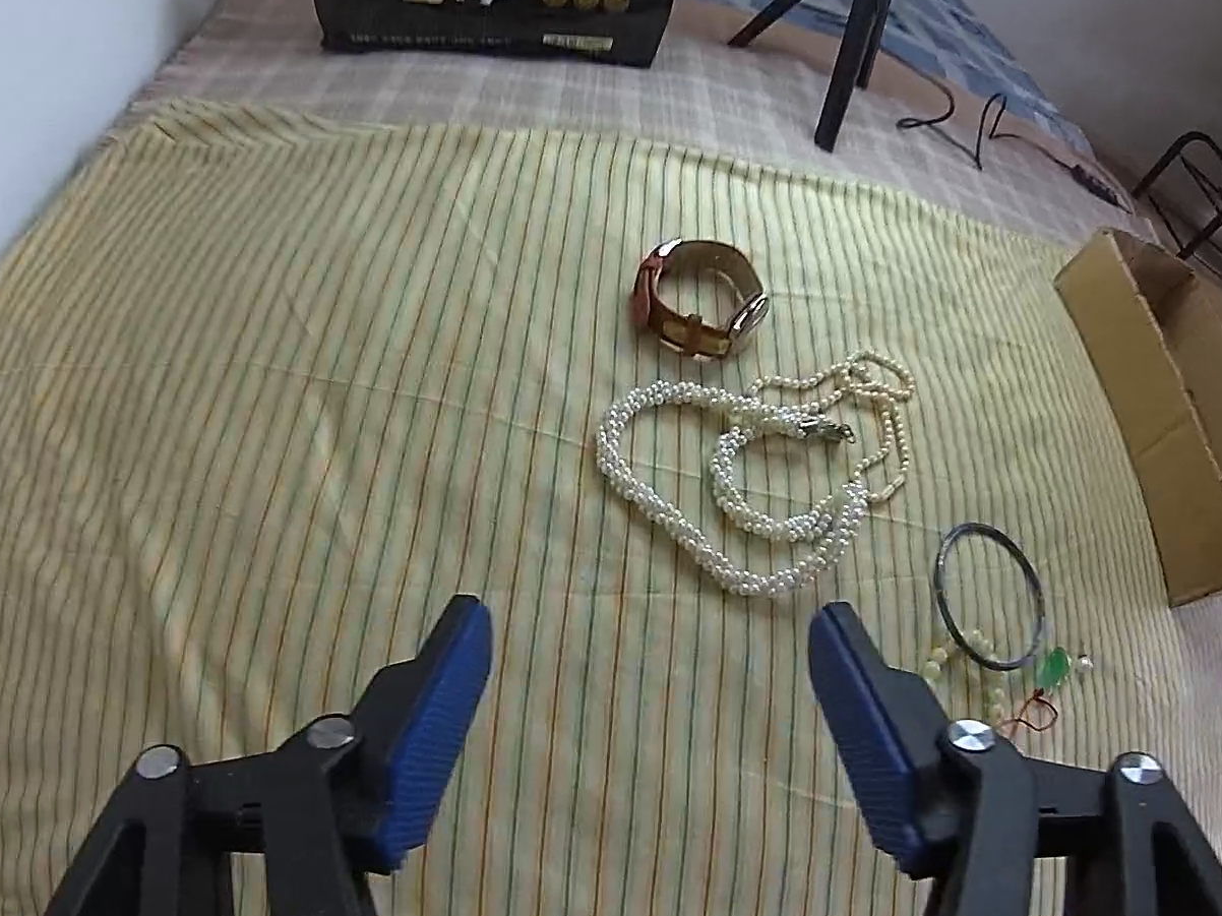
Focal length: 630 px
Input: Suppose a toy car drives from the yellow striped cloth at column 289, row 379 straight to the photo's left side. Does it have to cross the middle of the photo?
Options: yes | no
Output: no
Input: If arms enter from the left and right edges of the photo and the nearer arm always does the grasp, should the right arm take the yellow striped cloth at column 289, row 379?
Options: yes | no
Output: no
